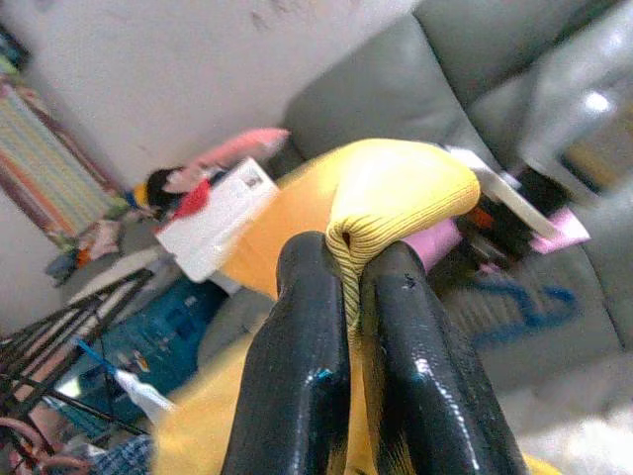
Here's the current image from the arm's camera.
- Not the pixel distance, the real one: how far is the spot at pixel (591, 458) from the spot at pixel (584, 396)? Give it in inches. Digits only.
= 5.2
- Estimate the true distance between the spot at pixel (536, 173) and the spot at pixel (578, 389). Give it in inches. Digits only.
= 34.1
- How much further from the camera does the spot at pixel (578, 389) appear to be than the spot at pixel (395, 320)? Give it in inches. Digits only.
= 33.0
- Tell which is farther away: the spot at pixel (580, 431) or the spot at pixel (403, 216).
= spot at pixel (580, 431)
